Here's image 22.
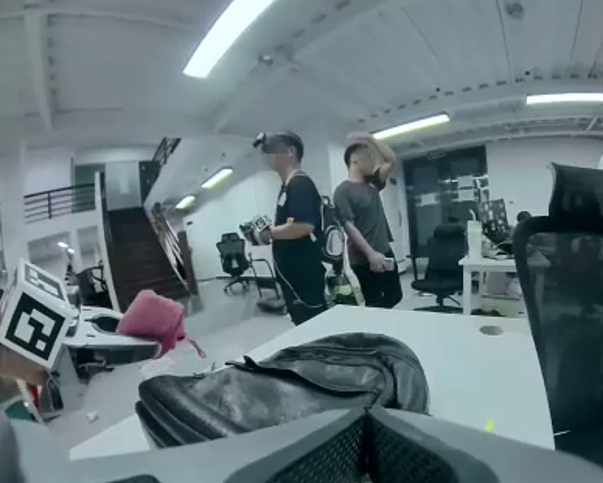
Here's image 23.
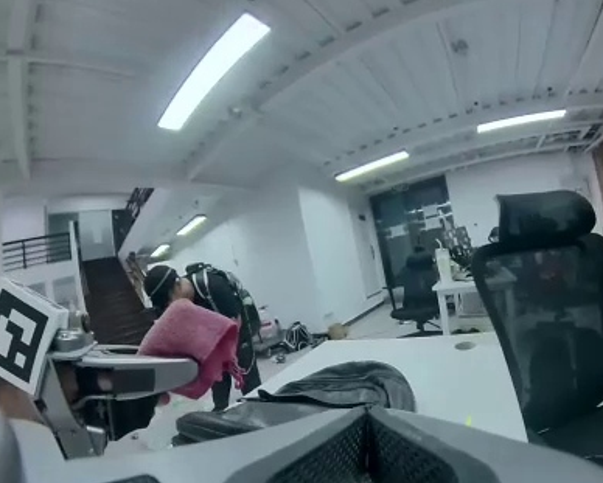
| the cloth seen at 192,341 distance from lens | 21 cm. |
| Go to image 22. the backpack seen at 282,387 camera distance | 22 cm. |
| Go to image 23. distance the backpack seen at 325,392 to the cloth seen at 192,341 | 31 cm. |
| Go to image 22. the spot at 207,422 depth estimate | 14 cm. |
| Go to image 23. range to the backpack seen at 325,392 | 40 cm. |
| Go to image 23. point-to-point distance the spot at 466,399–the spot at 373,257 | 476 cm. |
